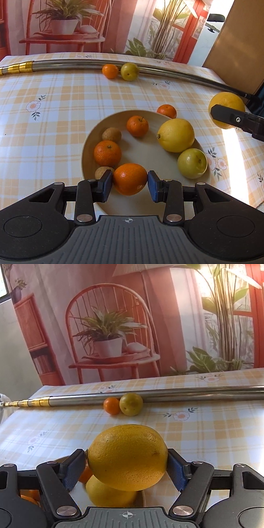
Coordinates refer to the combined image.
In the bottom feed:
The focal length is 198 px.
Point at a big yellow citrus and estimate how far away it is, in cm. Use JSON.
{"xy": [128, 457], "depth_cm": 12.0}
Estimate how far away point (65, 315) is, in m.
0.822
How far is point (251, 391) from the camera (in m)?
0.331
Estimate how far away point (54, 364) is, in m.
1.009
